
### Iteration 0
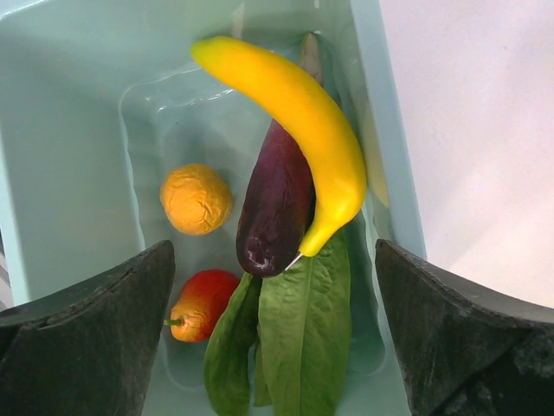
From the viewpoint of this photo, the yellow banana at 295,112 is 0.201 m away.
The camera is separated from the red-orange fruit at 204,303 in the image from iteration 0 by 0.262 m.
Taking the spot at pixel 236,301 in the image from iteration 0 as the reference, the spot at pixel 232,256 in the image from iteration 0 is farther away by 0.046 m.

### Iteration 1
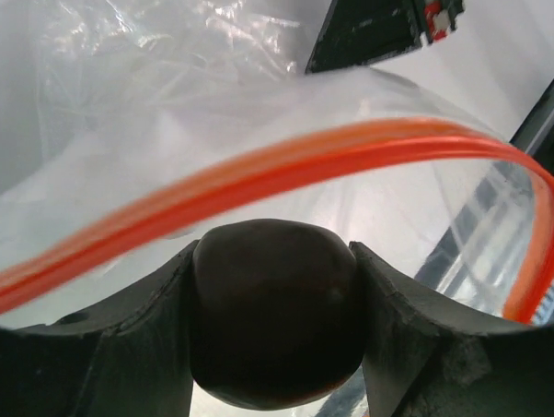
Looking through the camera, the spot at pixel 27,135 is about 0.196 m away.
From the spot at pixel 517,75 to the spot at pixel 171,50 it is 0.334 m.
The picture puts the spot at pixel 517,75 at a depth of 0.350 m.
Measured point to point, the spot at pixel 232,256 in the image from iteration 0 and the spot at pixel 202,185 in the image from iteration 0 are 0.076 m apart.
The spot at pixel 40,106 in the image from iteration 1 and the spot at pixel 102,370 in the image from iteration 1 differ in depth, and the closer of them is the spot at pixel 102,370 in the image from iteration 1.
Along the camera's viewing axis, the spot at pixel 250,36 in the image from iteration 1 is 0.246 m out.
